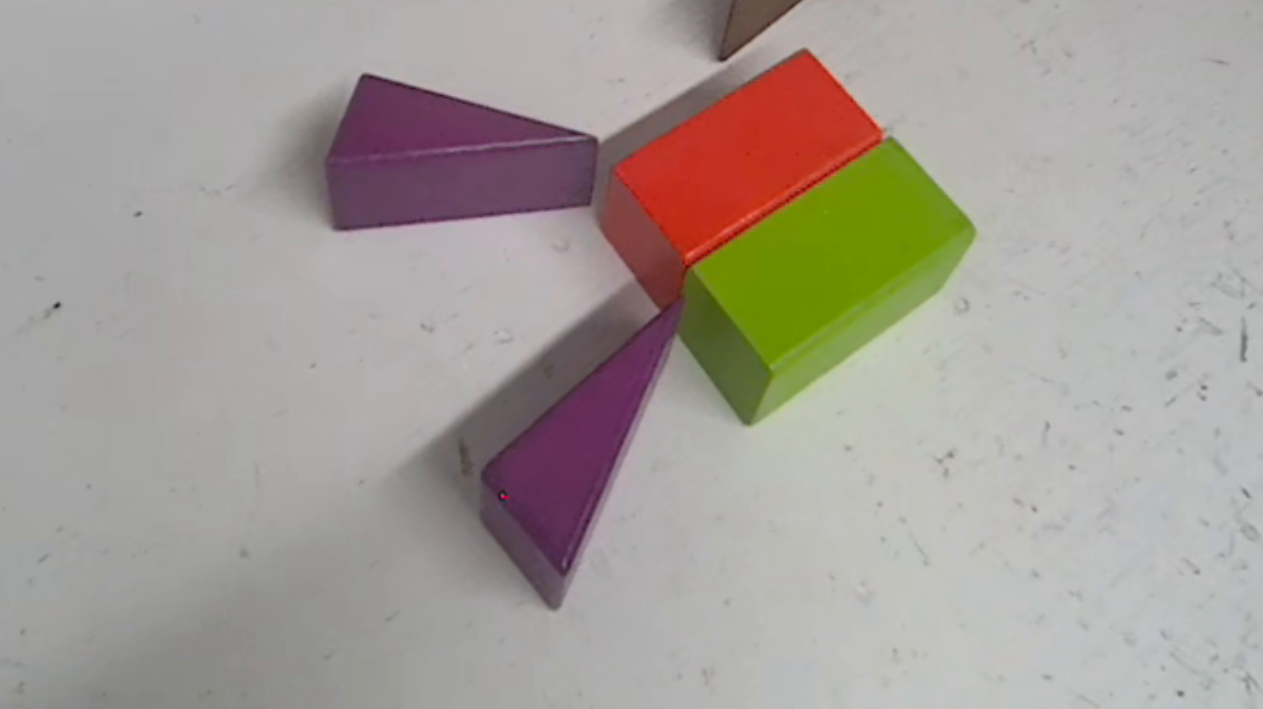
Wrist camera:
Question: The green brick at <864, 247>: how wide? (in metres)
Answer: 0.033 metres.

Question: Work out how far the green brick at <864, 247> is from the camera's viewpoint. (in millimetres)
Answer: 279 millimetres.

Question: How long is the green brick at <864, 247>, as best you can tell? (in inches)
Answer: 2.6 inches.

